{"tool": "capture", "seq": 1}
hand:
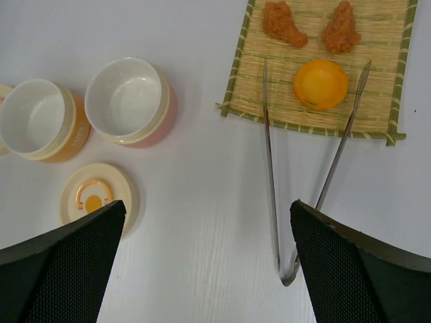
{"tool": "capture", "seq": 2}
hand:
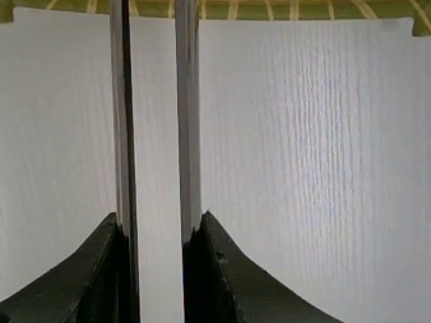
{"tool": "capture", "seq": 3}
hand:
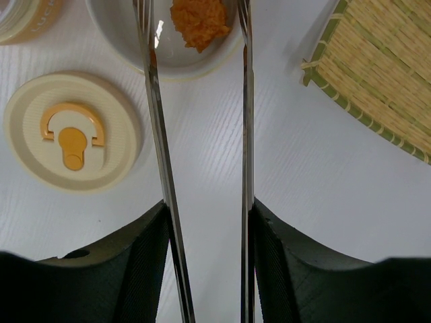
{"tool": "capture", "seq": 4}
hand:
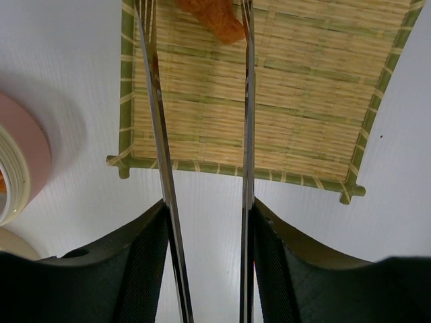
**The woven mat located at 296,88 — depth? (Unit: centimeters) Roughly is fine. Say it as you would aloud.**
twenty-one centimetres

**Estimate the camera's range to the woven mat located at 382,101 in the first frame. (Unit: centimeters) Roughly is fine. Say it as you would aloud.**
thirty-three centimetres

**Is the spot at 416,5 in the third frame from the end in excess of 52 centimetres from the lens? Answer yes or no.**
no

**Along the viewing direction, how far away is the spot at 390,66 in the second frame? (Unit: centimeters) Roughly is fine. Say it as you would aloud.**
twenty-six centimetres

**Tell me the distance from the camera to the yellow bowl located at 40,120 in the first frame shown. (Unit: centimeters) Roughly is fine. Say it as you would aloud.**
forty-three centimetres

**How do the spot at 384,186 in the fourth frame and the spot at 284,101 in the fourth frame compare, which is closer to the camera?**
the spot at 284,101 in the fourth frame

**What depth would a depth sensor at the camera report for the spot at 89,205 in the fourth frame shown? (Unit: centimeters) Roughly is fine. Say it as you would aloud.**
twenty-six centimetres

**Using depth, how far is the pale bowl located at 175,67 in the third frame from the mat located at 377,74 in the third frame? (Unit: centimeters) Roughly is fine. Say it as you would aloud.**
nineteen centimetres

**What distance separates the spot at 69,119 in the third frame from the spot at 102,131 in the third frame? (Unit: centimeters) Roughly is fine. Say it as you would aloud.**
three centimetres

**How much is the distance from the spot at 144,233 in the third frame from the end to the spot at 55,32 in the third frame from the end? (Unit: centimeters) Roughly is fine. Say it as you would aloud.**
twelve centimetres

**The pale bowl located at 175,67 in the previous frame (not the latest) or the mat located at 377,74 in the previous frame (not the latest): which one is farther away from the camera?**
the mat

